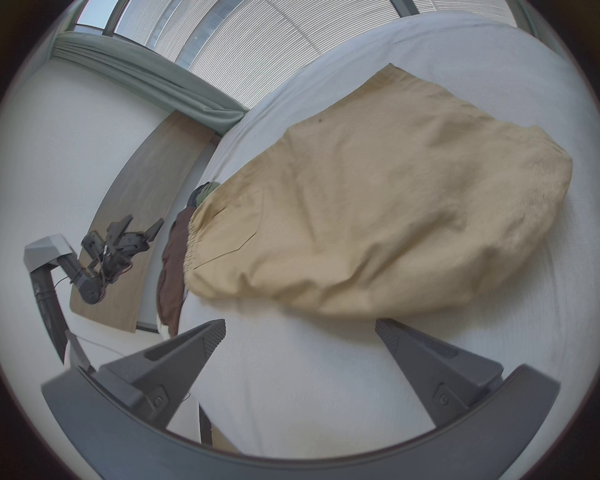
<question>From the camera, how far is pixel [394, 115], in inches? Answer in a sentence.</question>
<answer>Along the camera's viewing axis, pixel [394, 115] is 4.8 in out.</answer>
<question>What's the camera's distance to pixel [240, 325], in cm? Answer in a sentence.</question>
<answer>Looking through the camera, pixel [240, 325] is about 17.5 cm away.</answer>
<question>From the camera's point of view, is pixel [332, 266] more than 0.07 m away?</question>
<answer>Yes</answer>
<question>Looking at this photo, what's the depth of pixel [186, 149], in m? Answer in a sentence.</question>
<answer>The distance from the camera to pixel [186, 149] is 0.911 m.</answer>
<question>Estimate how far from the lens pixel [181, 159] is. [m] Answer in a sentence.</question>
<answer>Pixel [181, 159] lies at roughly 0.877 m from the camera.</answer>
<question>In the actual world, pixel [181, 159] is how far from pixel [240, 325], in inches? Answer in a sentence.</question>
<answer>Going straight from pixel [181, 159] to pixel [240, 325] covers 47.3 in.</answer>
